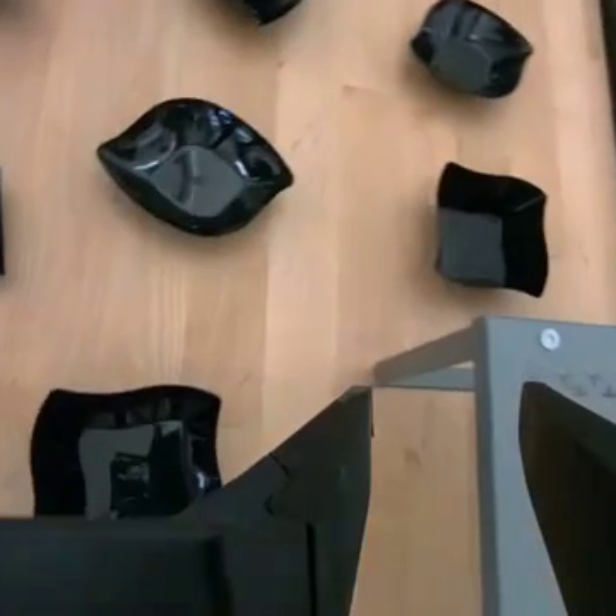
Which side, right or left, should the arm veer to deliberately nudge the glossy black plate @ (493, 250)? right
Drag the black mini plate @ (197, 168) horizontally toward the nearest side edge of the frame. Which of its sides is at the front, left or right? left
